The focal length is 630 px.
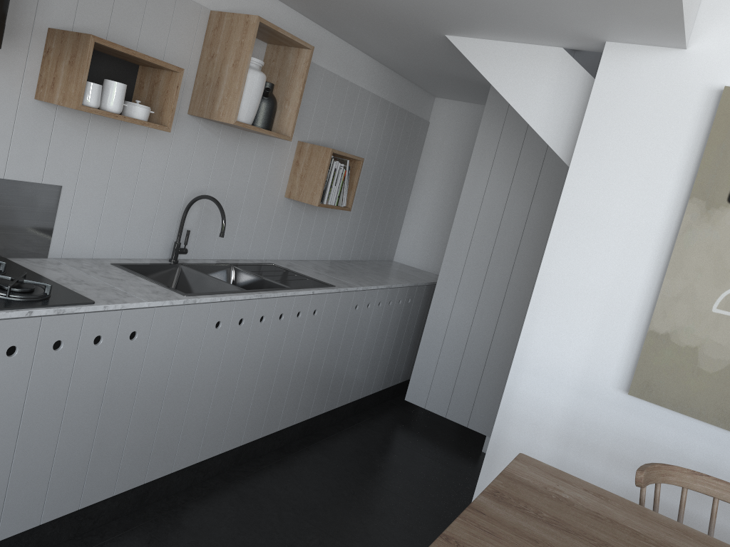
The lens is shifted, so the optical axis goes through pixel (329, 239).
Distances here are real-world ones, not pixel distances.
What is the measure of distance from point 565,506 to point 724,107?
5.54ft

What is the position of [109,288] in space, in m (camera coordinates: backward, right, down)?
(-2.31, -0.80, 0.18)

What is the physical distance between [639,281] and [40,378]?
2.22 meters

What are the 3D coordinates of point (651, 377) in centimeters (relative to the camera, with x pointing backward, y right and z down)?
(-243, 124, 53)

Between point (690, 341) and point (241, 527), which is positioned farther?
point (241, 527)

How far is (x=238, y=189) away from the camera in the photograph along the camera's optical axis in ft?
11.1

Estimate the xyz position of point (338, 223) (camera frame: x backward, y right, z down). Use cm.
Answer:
(-439, 7, -12)

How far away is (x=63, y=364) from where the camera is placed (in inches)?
79.5

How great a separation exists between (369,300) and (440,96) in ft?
6.87

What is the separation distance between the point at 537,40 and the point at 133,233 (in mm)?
2021

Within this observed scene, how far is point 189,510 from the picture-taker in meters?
2.61

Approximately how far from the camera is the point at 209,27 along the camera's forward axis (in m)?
2.89

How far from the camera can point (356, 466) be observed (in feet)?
11.1

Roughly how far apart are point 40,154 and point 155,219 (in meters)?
0.68

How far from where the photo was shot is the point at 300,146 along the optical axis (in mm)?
3723

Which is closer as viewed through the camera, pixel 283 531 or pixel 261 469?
pixel 283 531

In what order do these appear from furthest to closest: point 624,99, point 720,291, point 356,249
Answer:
point 356,249, point 624,99, point 720,291

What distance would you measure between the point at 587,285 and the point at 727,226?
54 centimetres

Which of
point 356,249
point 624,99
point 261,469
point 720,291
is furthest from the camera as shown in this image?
point 356,249

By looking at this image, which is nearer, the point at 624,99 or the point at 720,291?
the point at 720,291

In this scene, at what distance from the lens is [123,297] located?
7.36 ft

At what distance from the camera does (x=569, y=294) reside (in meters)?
2.64

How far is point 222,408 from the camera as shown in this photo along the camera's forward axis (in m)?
2.82
